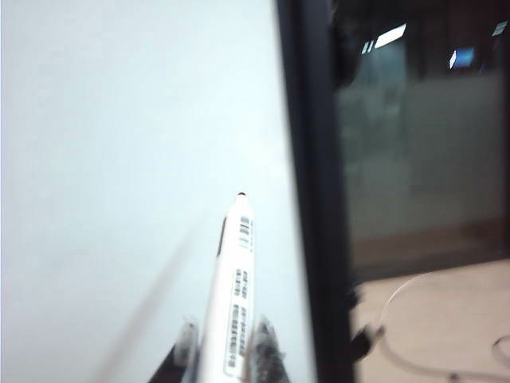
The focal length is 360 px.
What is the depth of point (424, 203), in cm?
252.5
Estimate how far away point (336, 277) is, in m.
0.288
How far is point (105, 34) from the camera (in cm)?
25.5
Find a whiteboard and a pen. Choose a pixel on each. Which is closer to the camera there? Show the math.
Whiteboard: at (120, 159), depth ≈ 26.8 cm
Pen: at (233, 288), depth ≈ 10.8 cm
Depths: 10.8 < 26.8
Closer: pen
